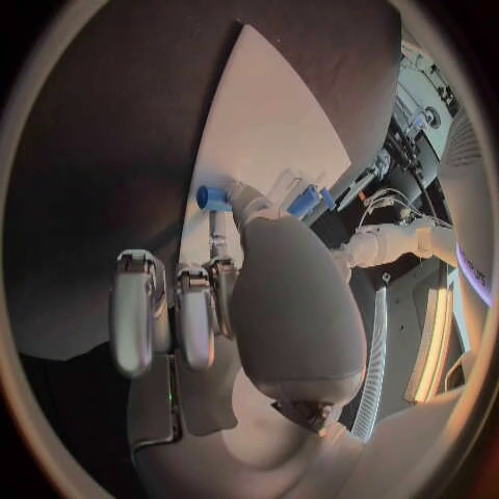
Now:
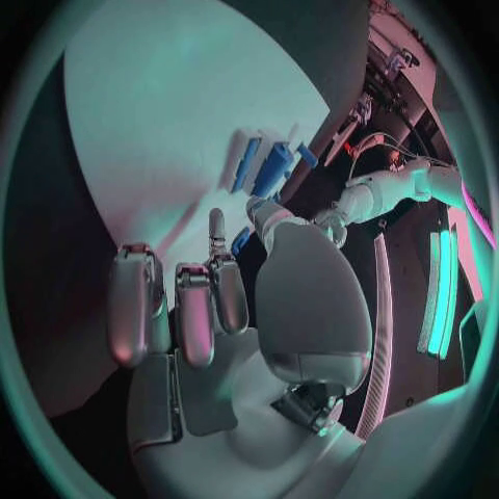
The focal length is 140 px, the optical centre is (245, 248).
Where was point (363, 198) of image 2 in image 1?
[369, 245]
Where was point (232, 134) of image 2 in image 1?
[282, 170]
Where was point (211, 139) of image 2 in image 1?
[270, 170]
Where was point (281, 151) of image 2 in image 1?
[312, 192]
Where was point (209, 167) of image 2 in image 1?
[261, 189]
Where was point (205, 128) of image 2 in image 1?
[270, 161]
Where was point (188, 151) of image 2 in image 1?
[256, 173]
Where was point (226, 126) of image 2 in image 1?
[281, 164]
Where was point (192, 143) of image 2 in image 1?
[260, 169]
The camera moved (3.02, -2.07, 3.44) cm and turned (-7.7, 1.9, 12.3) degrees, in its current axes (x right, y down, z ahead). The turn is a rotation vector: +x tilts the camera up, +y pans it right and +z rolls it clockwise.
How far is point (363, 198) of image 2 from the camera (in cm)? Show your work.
Match in image 1: (369, 245)
Lens distortion: too large to triangulate
Depth ≈ 32.3 cm
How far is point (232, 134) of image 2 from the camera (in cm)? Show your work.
Match in image 1: (282, 170)
Lens distortion: too large to triangulate
Depth ≈ 10.1 cm
